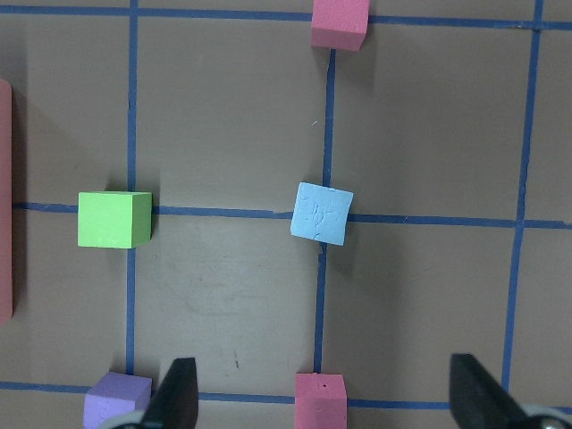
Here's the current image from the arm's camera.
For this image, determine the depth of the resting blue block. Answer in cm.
46.0 centimeters
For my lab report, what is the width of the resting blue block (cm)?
6.0 centimeters
